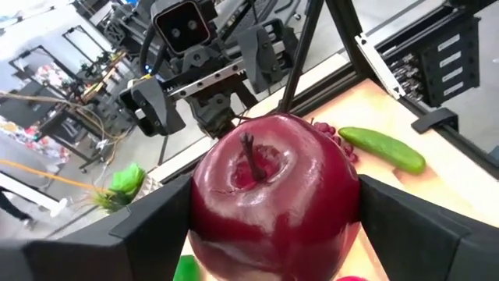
(1) Horizontally speaking, is the cucumber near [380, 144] between the dark red apple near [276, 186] and the right edge of the image?
Solution: Yes
(2) If this photo were printed on thin paper and viewed from the printed side, on which side would the cucumber be: left or right?
Solution: Right
(3) Is it false that the cucumber is closer to the camera than the dark red apple?
Solution: Yes
